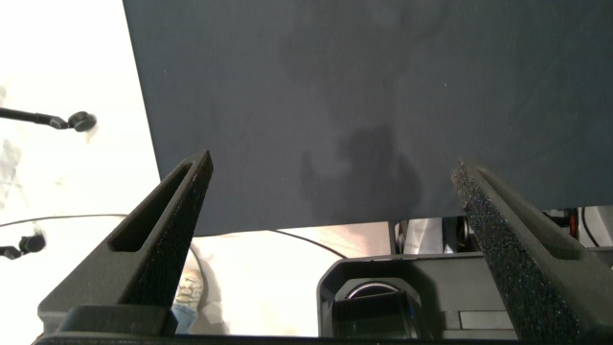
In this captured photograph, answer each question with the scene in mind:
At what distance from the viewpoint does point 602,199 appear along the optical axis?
12.23 inches

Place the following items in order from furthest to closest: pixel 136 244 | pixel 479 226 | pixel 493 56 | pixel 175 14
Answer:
pixel 175 14 → pixel 493 56 → pixel 479 226 → pixel 136 244

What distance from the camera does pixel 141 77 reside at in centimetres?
38.1

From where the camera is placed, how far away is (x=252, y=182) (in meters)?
0.379

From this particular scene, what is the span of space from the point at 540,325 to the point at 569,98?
1.051 ft

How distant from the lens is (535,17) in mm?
295

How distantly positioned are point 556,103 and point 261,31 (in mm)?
314

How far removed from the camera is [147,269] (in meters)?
0.073

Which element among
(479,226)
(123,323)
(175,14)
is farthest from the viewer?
(175,14)

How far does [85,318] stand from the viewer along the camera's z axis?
0.197 feet

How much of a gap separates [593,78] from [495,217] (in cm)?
31.2

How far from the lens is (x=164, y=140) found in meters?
0.389

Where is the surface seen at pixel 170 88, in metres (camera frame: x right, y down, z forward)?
(-0.165, -0.102, 0.376)

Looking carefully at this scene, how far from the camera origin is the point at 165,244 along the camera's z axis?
0.082 meters

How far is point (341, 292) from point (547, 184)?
0.836 ft

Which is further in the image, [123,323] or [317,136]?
[317,136]

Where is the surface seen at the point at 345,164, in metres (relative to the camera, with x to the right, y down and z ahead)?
(0.044, -0.009, 0.354)

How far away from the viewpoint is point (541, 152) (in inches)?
12.36

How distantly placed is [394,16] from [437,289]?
12.38 inches

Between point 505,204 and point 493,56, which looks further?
point 493,56

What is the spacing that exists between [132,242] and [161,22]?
0.365 meters

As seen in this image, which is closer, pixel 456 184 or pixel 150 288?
pixel 150 288

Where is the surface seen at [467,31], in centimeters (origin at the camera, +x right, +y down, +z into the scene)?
(16.1, -14.1, 30.8)
